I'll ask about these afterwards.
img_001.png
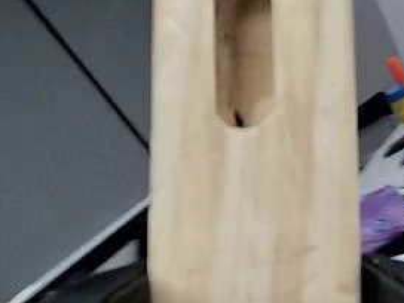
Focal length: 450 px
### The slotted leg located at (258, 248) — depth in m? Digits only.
0.080

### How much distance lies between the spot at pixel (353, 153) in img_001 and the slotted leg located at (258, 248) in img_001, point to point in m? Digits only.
0.025

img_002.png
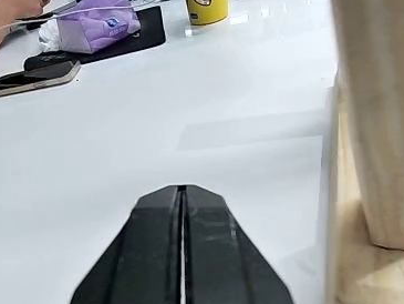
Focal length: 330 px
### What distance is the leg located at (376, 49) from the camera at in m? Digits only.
0.102

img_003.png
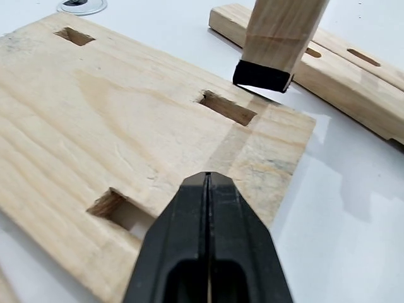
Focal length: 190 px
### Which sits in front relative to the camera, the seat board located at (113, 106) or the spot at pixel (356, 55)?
seat board located at (113, 106)

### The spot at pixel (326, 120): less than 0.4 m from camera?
Yes

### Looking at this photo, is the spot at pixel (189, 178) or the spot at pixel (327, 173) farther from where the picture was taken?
spot at pixel (327, 173)

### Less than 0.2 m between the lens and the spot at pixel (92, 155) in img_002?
No

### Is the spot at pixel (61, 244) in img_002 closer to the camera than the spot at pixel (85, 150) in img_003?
No

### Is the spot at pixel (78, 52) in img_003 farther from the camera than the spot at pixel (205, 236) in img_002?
Yes

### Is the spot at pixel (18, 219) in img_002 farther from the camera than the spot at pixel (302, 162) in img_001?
Yes

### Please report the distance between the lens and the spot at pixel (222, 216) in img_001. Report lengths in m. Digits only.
0.084

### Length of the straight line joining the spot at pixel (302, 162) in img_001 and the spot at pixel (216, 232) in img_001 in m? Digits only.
0.021

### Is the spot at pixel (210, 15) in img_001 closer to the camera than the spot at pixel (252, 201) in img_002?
Yes

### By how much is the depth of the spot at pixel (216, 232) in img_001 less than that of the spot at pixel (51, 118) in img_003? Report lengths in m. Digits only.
0.029

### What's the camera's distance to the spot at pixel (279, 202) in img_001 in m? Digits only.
0.083

